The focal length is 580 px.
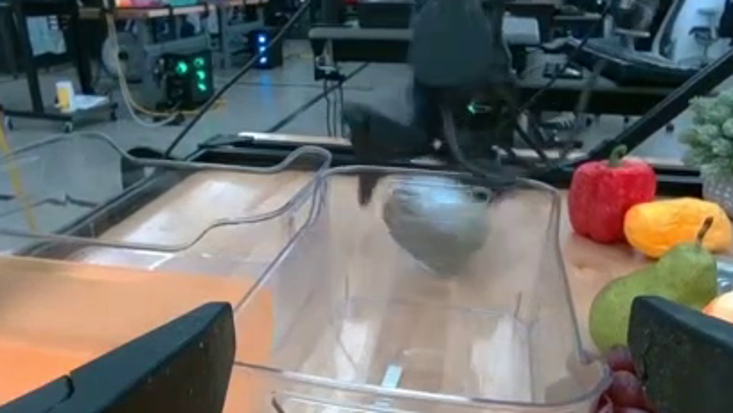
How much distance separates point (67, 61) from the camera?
13.894 feet

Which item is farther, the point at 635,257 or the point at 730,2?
the point at 730,2

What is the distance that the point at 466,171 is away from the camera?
463 millimetres

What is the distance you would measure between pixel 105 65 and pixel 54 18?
0.480m

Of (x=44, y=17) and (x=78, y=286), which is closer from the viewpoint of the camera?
(x=78, y=286)

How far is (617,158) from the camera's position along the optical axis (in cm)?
55.2

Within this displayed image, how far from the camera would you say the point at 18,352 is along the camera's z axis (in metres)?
0.384

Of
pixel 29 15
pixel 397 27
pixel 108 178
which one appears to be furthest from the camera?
pixel 29 15

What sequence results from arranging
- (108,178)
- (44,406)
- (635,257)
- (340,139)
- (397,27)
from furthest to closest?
(397,27) → (340,139) → (108,178) → (635,257) → (44,406)

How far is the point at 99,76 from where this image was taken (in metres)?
4.279

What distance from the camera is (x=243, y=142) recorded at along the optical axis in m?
0.813

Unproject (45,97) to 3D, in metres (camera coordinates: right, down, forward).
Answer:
(-2.286, -0.774, 4.182)

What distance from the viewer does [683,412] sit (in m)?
0.089

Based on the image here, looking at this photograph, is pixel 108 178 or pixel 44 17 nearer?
pixel 108 178

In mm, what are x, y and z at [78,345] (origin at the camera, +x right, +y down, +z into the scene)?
(-185, 89, 373)

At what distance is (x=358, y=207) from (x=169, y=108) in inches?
164.11

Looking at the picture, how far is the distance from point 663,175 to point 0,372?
27.35 inches

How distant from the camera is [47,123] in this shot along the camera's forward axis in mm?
3949

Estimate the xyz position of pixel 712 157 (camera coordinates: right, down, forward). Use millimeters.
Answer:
(357, -51, 592)

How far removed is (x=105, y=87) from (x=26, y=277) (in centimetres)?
438.5

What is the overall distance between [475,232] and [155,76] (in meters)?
4.237

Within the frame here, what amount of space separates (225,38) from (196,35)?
21.7 cm

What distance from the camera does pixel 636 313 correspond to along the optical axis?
0.105 meters
